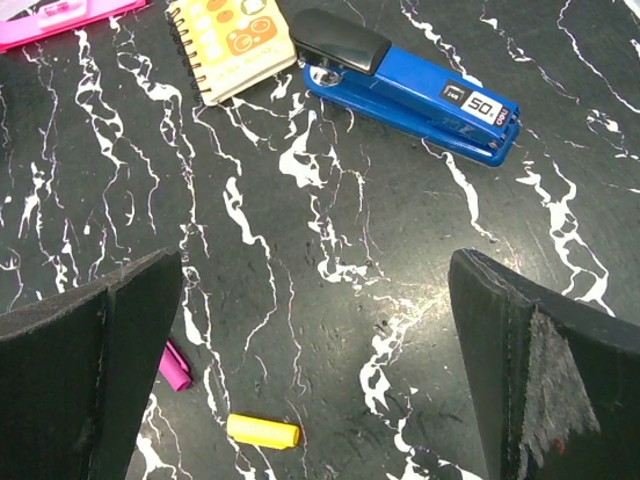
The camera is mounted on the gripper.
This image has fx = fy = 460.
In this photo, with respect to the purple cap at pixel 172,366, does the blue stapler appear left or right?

right

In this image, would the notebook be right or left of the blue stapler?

left

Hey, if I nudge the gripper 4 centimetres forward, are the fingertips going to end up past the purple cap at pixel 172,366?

yep

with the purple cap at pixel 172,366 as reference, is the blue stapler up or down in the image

up

